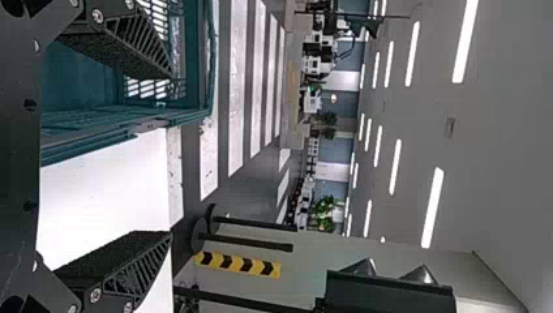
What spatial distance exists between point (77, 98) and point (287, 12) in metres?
6.07

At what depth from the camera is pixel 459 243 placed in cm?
316.8

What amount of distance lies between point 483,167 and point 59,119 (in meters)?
3.47

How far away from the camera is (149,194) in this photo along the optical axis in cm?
56.1

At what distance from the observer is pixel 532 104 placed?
2255mm

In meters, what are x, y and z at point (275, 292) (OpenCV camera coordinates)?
(-0.007, 1.217, 2.488)

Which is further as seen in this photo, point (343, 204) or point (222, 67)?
point (343, 204)

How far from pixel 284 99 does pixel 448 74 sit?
3509 millimetres

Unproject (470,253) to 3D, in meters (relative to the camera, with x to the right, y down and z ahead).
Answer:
(1.968, 1.004, 2.851)

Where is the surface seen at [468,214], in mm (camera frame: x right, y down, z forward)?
(2074, 642, 3027)

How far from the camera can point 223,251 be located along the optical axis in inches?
103.21

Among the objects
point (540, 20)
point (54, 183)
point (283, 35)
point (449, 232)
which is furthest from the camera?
point (283, 35)

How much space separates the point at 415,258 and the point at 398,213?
3.13 meters

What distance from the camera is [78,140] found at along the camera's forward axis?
0.22 m

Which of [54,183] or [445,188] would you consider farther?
[445,188]

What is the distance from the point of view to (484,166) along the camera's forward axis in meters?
2.83

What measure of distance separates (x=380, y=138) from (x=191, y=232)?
682.6 centimetres

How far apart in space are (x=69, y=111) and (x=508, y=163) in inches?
123.62

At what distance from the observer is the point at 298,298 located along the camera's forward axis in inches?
96.62

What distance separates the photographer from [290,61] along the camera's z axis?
6631 mm

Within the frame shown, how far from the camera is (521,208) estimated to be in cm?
227.4

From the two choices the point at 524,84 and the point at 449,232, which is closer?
the point at 524,84

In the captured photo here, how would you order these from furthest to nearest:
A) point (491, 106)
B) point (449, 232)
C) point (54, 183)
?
point (449, 232) → point (491, 106) → point (54, 183)
